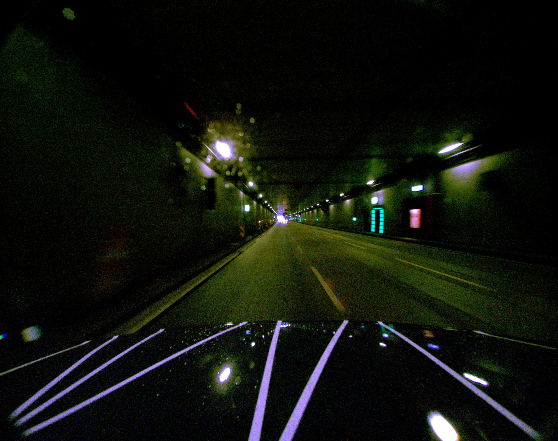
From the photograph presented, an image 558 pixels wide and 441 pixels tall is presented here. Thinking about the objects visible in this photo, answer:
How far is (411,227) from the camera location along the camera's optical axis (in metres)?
12.9

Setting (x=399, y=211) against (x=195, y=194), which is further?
(x=399, y=211)

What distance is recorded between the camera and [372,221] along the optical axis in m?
19.6

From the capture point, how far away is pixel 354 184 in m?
19.9

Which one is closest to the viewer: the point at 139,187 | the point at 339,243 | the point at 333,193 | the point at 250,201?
the point at 139,187

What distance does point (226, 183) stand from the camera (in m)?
12.5

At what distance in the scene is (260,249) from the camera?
11.7m

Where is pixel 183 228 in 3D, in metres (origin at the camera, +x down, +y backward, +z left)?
(0.22, -6.97, 3.45)

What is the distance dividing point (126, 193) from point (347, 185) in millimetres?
19935

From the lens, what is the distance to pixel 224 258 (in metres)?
8.68

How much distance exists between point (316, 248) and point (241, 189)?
9.07 m

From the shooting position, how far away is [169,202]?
20.1 ft

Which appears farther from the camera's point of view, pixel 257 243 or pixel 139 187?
pixel 257 243

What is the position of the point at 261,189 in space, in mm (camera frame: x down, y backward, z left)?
(-3639, -21456, 2051)

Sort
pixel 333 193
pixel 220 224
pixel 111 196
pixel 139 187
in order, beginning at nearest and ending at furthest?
pixel 111 196
pixel 139 187
pixel 220 224
pixel 333 193

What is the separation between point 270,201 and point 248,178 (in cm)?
2048

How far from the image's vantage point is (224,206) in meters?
12.1

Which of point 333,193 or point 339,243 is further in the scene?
point 333,193

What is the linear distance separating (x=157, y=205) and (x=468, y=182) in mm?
13187

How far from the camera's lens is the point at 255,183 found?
17881 millimetres

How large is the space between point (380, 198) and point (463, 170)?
8.15 metres

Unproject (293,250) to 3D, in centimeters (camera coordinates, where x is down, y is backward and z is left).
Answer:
(150, -1062, -75)

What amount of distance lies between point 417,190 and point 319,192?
538 inches
